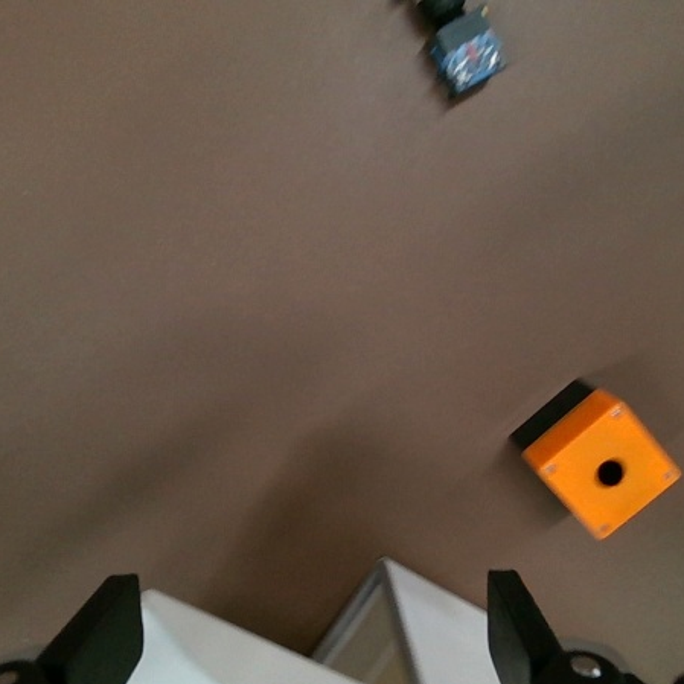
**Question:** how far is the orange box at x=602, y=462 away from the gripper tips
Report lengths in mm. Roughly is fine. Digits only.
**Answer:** 304

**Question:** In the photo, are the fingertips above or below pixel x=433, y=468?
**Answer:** below

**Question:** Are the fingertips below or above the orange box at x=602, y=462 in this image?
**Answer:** below

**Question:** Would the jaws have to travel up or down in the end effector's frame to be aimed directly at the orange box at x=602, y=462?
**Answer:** down

